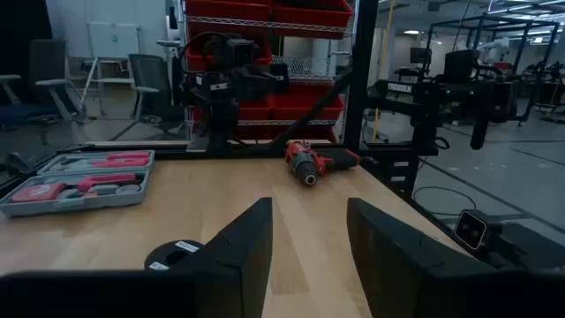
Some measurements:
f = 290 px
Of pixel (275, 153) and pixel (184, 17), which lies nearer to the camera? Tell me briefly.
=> That's pixel (275, 153).
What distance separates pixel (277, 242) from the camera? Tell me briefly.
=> 41.4cm or so.
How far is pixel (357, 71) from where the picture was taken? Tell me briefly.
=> I'd say 73.8cm.
